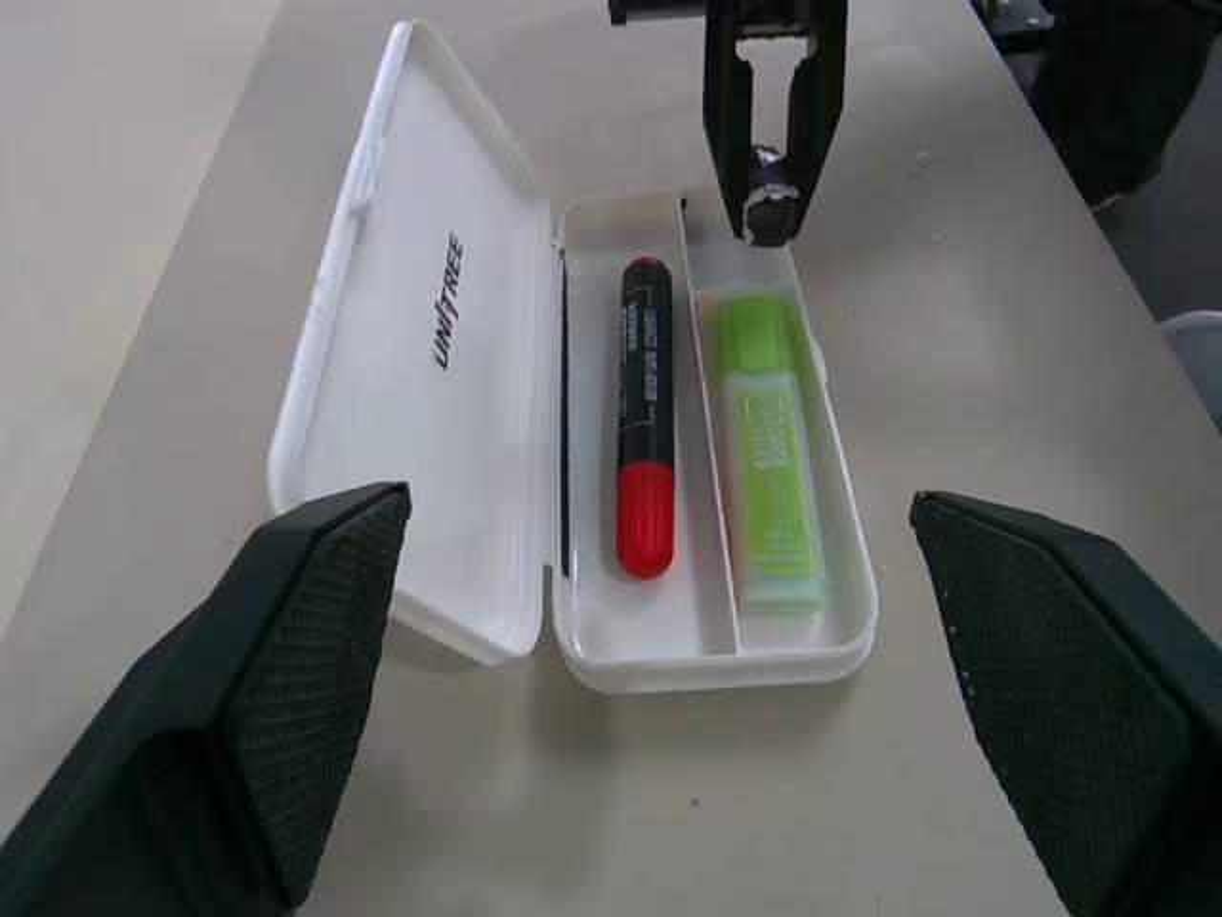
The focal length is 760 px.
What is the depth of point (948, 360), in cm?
25.2
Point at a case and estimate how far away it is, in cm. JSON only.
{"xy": [455, 363], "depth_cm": 21.2}
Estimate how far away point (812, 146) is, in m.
0.213
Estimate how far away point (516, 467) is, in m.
0.227
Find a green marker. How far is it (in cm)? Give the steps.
Pixel: (774, 514)
Edge pixels: (724, 463), (808, 452)
Span in pixels = √((808 - 724)² + (463 - 452)²) = 85 px
Physical span ≈ 2.5 cm
Depth = focal length × physical span / span in pixels = 760 × 2.5 / 85 = 22.4 cm
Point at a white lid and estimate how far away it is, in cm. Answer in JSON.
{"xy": [413, 390], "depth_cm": 18.8}
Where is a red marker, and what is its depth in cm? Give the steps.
Pixel: (646, 383)
Edge pixels: (619, 418), (673, 418)
Span in pixels = 673 - 619 = 54 px
Physical span ≈ 1.7 cm
Depth = focal length × physical span / span in pixels = 760 × 1.7 / 54 = 23.9 cm
